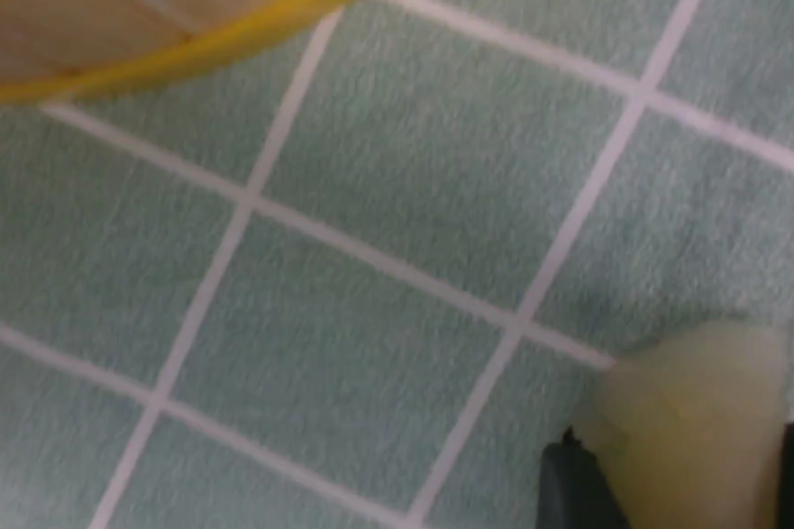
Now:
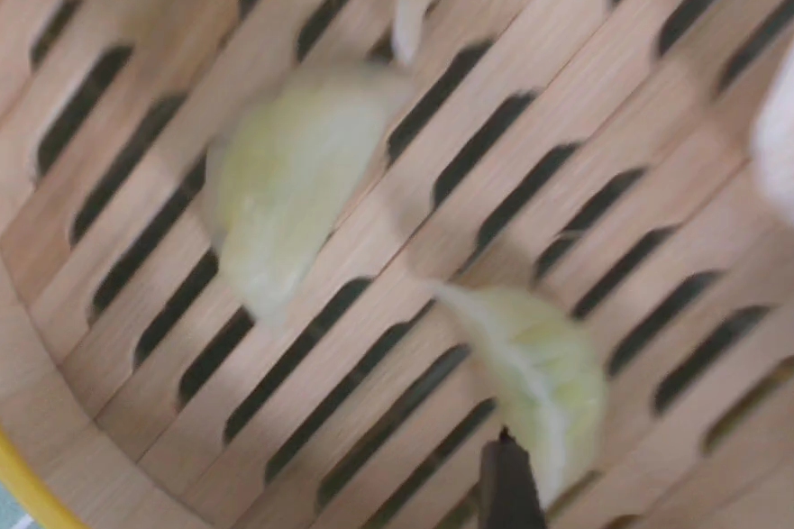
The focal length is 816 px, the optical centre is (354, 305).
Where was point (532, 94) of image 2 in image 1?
out of view
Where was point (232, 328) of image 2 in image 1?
out of view
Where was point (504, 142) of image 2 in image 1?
out of view
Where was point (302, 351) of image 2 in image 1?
out of view
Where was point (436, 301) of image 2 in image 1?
out of view
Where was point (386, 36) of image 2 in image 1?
out of view
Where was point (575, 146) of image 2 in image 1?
out of view
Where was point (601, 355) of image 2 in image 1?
out of view
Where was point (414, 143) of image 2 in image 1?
out of view
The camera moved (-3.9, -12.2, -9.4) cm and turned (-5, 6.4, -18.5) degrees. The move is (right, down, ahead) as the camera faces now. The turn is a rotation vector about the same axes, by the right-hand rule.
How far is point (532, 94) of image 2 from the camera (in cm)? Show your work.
Same point in image 1: out of view, so can't triangulate
Estimated depth ~ 16.4 cm
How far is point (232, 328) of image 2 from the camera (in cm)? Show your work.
Same point in image 1: out of view, so can't triangulate
Estimated depth ~ 19.0 cm
